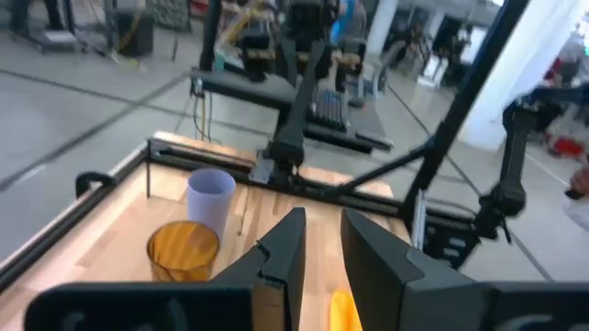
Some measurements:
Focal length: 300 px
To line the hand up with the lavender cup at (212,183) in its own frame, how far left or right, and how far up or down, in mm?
left: 163, then down: 150
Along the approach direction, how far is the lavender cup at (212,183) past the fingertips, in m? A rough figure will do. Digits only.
0.39
